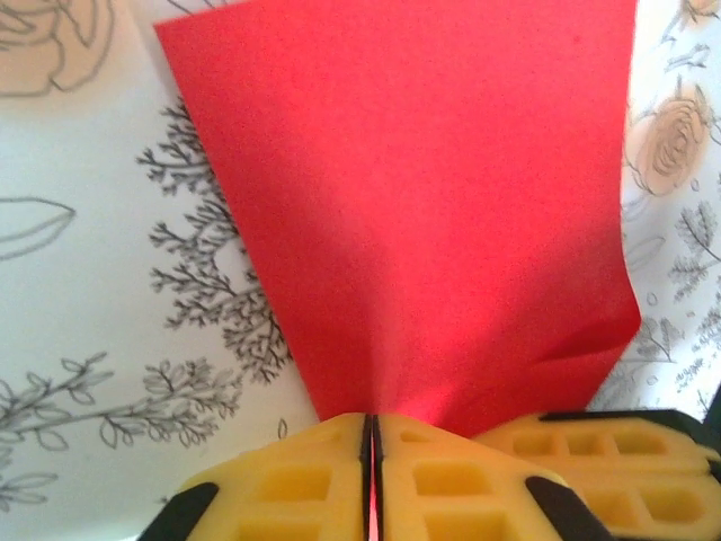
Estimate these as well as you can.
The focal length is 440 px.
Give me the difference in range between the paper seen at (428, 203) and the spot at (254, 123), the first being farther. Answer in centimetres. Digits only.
2.1
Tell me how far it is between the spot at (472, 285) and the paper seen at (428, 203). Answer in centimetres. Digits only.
2.5
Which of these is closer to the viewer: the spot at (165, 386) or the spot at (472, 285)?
spot at (165, 386)
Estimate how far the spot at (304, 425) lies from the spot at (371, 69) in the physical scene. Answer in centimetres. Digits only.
7.0
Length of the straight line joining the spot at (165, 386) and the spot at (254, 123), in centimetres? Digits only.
4.7
